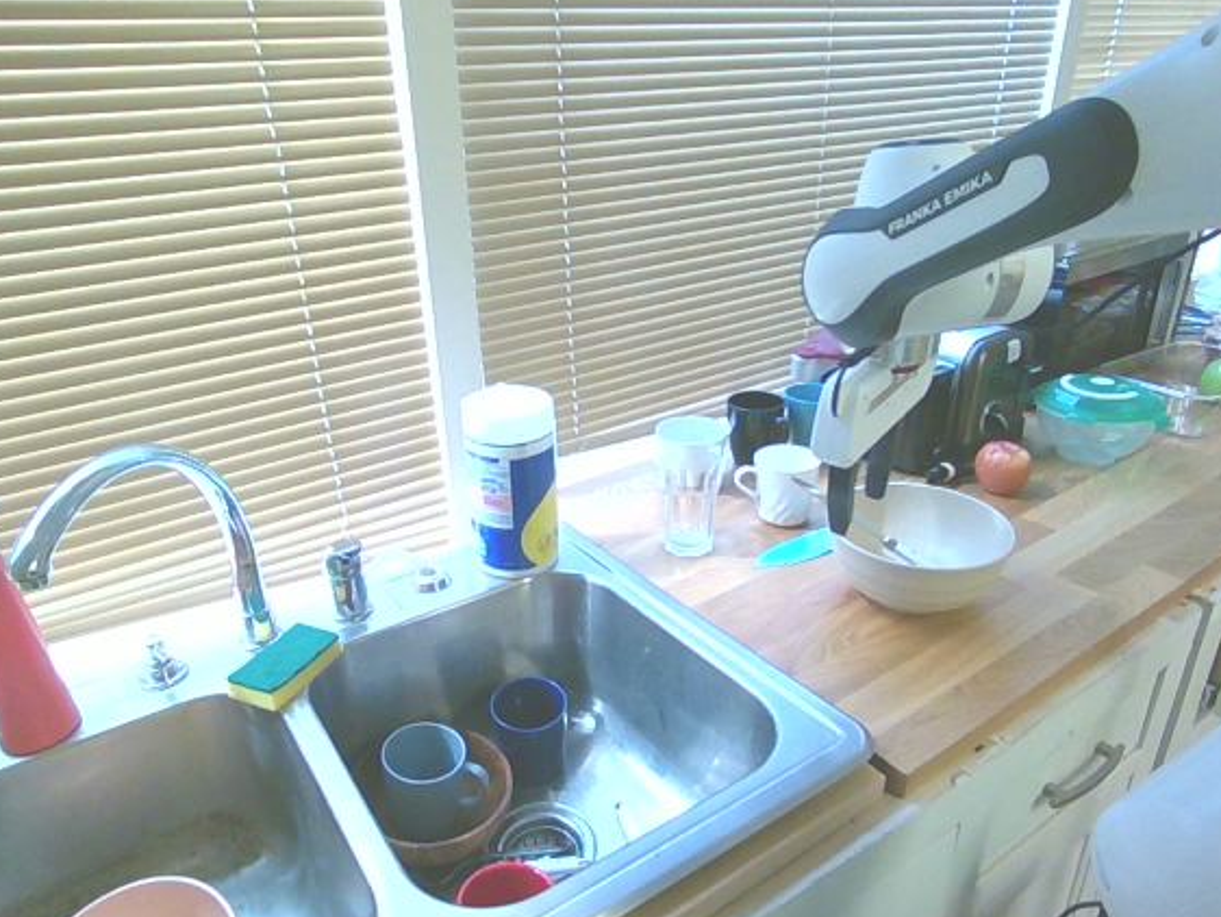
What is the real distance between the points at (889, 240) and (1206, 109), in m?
0.178
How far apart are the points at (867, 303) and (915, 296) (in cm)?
3.0
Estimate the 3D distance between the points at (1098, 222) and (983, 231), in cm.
5.6
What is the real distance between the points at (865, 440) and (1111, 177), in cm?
33.8
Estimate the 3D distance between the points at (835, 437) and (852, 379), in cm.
5.0
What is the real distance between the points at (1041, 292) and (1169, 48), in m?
0.212
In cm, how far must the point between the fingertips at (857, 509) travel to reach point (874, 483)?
4.1
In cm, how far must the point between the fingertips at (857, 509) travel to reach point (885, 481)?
4.4
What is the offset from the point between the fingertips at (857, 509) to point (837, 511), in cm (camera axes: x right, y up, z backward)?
-3.5, 0.1, 4.5
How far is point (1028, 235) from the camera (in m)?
0.475
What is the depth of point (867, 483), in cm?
86.7
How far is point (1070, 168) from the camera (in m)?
0.441
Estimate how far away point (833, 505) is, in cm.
79.6
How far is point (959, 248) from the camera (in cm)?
50.9
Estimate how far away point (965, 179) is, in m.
0.498
